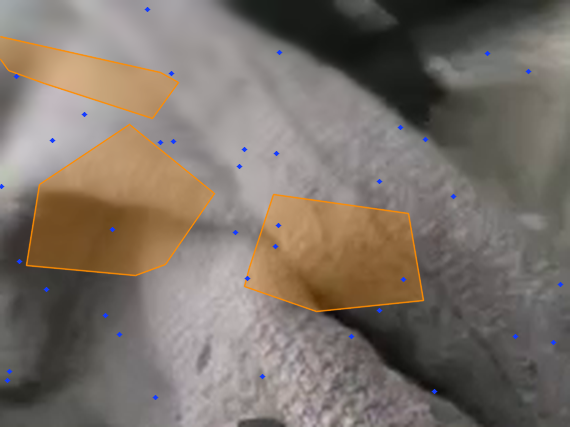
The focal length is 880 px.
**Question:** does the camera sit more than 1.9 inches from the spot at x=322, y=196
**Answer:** Yes

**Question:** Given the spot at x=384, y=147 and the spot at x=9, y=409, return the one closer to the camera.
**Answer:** The spot at x=384, y=147

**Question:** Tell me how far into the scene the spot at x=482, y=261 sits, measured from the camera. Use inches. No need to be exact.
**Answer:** Approx. 4 inches

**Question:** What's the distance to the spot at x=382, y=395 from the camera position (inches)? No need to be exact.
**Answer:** Approx. 4 inches

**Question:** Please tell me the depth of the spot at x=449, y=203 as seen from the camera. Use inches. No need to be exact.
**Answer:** Approx. 5 inches

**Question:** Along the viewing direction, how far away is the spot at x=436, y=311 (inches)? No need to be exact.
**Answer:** Approx. 4 inches

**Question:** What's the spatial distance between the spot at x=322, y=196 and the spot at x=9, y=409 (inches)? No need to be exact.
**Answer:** Approx. 4 inches

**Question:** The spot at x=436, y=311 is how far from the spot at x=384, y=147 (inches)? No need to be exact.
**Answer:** Approx. 1 inch

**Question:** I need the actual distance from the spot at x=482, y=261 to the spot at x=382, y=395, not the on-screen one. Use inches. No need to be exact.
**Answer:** Approx. 1 inch

